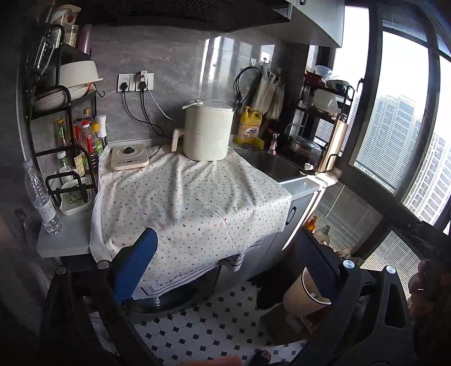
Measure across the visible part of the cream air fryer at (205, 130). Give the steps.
Real size ≈ 20.7 cm
Edges: (184, 127), (229, 134)
Apparent size = √((229 - 184)² + (134 - 127)²) = 46 px
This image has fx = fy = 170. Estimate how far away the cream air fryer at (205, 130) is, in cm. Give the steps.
Depth = focal length · real size / apparent size = 170 · 20.7 / 46 = 76.5 cm
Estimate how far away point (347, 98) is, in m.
0.69
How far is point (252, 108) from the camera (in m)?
1.00
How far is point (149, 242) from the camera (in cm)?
10.1
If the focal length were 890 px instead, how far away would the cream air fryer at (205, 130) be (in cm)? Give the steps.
Depth = focal length · real size / apparent size = 890 · 20.7 / 46 = 400.5 cm
